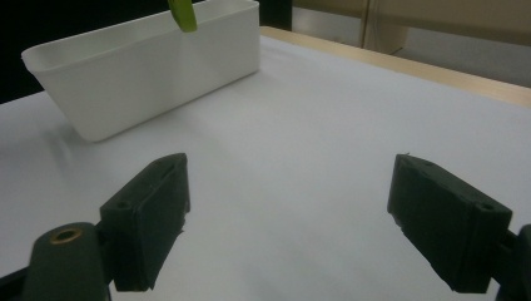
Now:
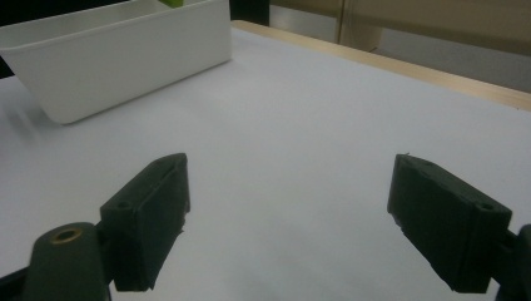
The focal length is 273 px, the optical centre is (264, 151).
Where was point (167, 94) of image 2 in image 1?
[194, 109]
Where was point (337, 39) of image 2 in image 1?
[361, 41]
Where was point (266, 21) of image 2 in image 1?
[288, 25]
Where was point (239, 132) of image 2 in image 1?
[272, 151]
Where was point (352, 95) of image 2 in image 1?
[392, 109]
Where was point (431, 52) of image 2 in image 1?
[462, 50]
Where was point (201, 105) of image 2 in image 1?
[230, 121]
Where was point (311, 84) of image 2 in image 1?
[345, 96]
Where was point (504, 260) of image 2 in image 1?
on the gripper
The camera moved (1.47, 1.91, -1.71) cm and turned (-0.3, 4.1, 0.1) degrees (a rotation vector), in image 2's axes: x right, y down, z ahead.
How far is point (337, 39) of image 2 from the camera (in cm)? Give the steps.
Same point in image 1: (361, 41)
Lens distortion: small
Without the rotation = (361, 41) rotated by (0.3, -4.1, -0.1) degrees = (339, 42)
Shift in y = 42 - 39 = 3 px, too small to triangulate
Depth ≈ 173.7 cm
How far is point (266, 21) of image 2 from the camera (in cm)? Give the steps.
Same point in image 1: (288, 25)
Lens distortion: small
Without the rotation = (288, 25) rotated by (0.3, -4.1, -0.1) degrees = (268, 24)
Shift in y = 24 - 21 = 3 px, too small to triangulate
Depth ≈ 136.5 cm
